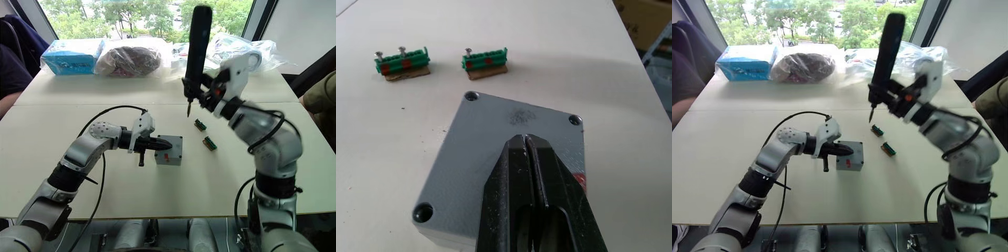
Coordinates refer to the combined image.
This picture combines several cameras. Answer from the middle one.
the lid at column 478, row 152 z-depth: 0.104 m.
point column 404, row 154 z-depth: 0.156 m.
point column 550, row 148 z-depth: 0.085 m.
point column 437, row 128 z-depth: 0.174 m.
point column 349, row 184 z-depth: 0.138 m.
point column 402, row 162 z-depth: 0.152 m.
